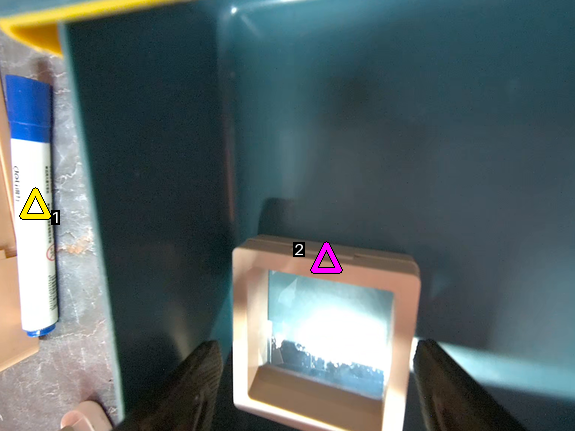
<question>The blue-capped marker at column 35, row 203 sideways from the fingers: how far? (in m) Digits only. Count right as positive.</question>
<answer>-0.164</answer>
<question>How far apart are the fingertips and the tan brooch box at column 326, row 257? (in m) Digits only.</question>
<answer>0.036</answer>
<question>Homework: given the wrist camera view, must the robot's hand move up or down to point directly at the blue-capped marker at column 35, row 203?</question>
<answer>up</answer>
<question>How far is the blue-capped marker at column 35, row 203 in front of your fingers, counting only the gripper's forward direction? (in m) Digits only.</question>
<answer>0.070</answer>
